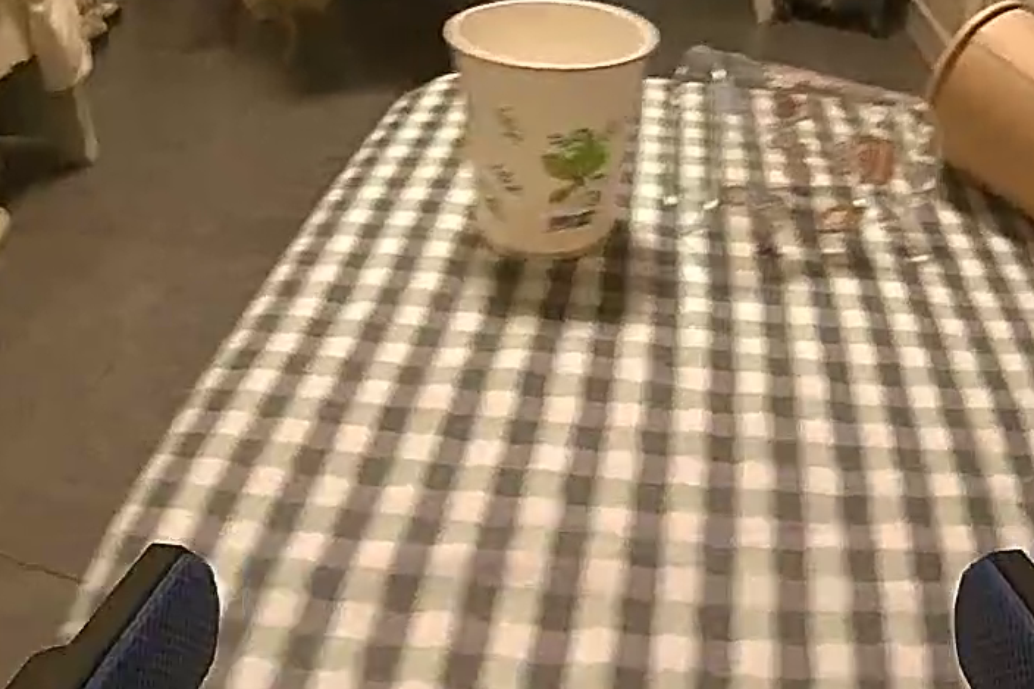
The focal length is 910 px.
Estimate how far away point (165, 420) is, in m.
0.936
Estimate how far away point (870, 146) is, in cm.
31.8
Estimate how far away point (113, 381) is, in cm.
97.9
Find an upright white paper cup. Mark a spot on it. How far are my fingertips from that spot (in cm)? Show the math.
Where the fingertips would meet: pixel (583, 536), depth ≈ 13.1 cm
Upright white paper cup: pixel (550, 128), depth ≈ 29.0 cm
Ahead = object depth − fingertip depth = 29.0 − 13.1 = 15.9 cm
Right of the fingertips ≈ -1.1 cm
Down from the fingertips ≈ -9.1 cm
Straight-line distance = √(ahead² + right² + down²) = √(15.9² + (-1.1)² + (-9.1)²) = 18.4 cm
